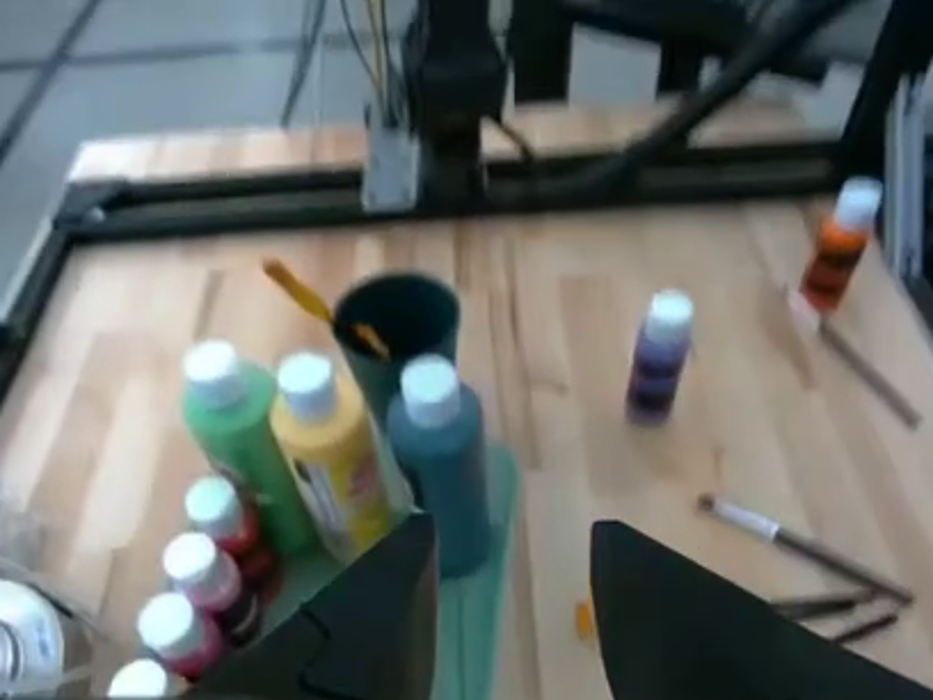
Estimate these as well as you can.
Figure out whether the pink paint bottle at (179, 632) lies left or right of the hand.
left

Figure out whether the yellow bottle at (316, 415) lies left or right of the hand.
left

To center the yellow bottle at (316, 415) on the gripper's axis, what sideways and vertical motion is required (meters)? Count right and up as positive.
(-0.076, -0.068)

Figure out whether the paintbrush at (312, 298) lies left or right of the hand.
left

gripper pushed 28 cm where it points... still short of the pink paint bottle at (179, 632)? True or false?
False

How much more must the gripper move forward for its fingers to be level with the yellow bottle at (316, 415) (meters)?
0.247

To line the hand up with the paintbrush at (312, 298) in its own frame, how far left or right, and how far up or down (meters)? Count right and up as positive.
(-0.104, -0.039)

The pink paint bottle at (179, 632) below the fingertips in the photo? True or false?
True

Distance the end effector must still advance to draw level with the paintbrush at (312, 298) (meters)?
0.402

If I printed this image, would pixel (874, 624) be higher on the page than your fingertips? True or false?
False

